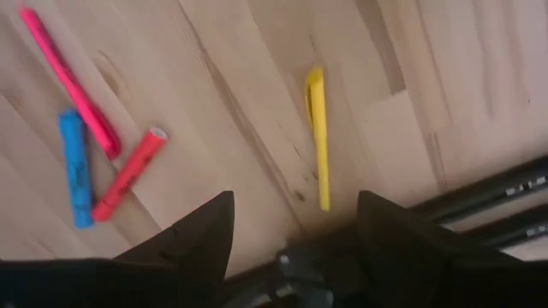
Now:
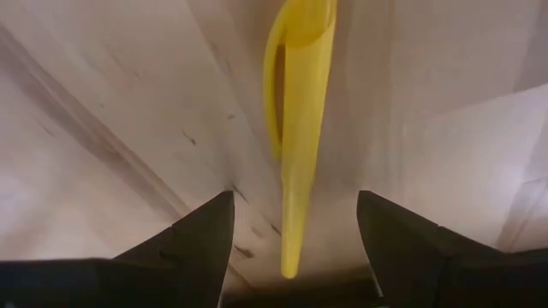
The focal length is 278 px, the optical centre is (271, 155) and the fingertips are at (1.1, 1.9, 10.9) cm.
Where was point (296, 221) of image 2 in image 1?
[323, 171]
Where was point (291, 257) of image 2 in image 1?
[324, 198]
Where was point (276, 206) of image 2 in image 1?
[315, 160]
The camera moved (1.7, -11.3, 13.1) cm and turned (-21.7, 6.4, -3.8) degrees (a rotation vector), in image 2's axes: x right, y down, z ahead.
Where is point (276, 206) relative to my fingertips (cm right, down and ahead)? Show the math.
Same point in image 1: (315, 160)
Lens distortion: small
Without the rotation = (315, 160) rotated by (21.7, -6.4, 3.8) degrees = (288, 53)
Shift in y = 53 - 206 = -153 px
Pixels from centre = 53 - 155 = -102 px
Depth = (focal length * move down - pixels from centre * move ahead) / shift = (278 * (-11.3) - (-102) * 13.1) / (-153) = (-3141.4 - (-1336.2)) / (-153) = -1805.2 / (-153) = 11.8 cm
Right of the camera = (x - centre x) * depth / focal length = (276 - 271) * 11.8 / 278 = 0.2 cm
Down from the camera = (y - centre y) * depth / focal length = (206 - 155) * 11.8 / 278 = 2.2 cm
From the fingertips = (right, down, depth) - fingertips = (0.2, 2.2, 11.8) - (1.1, 1.9, 10.9) = (-0.9, 0.3, 0.9) cm
Between the fingers? maybe
